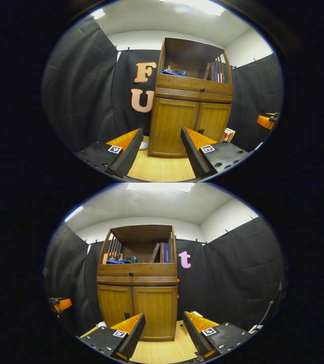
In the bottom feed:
measured depth of the point at 154,306 - 0.479 m
the point at 179,295 camera distance - 1.059 m
depth difference (the point at 208,309 farther than the point at 154,225) - 0.389 m
the point at 170,299 depth - 0.490 m
3D distance between the blue cloth at pixel 115,262 and the point at 170,299 - 0.515 m
